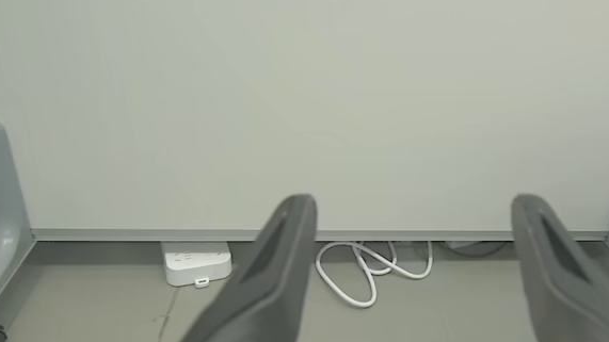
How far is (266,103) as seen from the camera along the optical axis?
0.731 meters

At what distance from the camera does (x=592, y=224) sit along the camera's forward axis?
32.95 inches

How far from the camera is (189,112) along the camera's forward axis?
0.739m

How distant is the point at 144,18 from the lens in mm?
678

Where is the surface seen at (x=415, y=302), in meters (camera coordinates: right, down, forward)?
(0.175, 0.209, 0.808)

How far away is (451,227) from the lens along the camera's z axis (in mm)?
838

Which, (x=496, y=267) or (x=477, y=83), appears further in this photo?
(x=496, y=267)

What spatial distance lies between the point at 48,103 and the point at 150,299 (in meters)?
0.302

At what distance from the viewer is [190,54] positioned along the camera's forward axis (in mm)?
699

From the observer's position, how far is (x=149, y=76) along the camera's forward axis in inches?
28.16

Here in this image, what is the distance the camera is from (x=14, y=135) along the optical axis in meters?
0.762

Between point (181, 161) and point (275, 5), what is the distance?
25.7 centimetres

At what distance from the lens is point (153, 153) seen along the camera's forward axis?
0.771 m

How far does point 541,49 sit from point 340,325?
0.496 metres

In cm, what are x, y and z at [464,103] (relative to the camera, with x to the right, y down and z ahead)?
(23.0, -9.8, 72.5)

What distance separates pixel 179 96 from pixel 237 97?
0.234ft

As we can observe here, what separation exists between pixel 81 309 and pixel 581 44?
0.799 metres

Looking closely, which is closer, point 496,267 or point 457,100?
point 457,100

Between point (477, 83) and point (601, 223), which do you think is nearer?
point (477, 83)

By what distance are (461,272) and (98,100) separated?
0.604 meters

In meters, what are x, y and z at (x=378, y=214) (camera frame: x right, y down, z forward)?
(0.117, 0.070, 0.824)
